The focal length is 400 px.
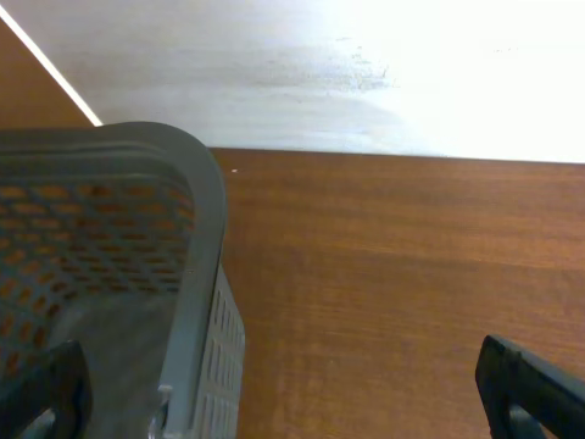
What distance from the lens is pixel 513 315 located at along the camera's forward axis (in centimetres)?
44.2

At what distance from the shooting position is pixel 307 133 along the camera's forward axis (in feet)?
1.83

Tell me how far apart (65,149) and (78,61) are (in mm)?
318

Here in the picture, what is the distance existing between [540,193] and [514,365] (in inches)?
20.25

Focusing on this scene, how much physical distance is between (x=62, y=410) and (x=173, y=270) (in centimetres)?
31.6

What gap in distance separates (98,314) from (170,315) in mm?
89

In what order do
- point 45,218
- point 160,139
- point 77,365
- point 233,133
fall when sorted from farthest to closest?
1. point 233,133
2. point 45,218
3. point 160,139
4. point 77,365

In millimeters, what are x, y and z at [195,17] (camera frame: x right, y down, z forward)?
(-104, -215, 419)

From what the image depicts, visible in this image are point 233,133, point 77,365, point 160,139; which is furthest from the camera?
point 233,133

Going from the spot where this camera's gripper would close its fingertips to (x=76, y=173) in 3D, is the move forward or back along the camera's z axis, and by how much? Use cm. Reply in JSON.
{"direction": "forward", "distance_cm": 17.1}

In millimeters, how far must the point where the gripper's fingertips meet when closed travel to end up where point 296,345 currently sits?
375

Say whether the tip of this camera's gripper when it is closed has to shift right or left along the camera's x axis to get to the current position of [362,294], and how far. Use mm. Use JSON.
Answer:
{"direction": "right", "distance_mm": 86}

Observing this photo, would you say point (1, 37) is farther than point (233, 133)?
No

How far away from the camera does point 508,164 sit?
0.54 meters

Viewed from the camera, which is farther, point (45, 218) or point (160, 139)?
point (45, 218)

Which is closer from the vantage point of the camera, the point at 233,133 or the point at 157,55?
the point at 157,55

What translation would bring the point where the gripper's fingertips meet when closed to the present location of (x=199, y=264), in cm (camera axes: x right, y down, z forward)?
(-4.3, -1.2, 9.9)

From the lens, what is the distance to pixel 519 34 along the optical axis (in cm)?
38.3

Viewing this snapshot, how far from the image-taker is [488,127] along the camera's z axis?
0.50m

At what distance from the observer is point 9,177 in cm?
27.8

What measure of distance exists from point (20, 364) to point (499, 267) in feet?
1.78

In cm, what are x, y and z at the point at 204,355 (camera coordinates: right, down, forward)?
(-4.1, 6.2, 18.0)

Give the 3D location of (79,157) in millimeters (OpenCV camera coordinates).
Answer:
(-138, -40, 253)

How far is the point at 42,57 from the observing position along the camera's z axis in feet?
1.63

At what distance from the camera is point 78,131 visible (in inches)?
10.10

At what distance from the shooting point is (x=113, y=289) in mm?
453

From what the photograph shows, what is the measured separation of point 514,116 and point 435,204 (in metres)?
0.14
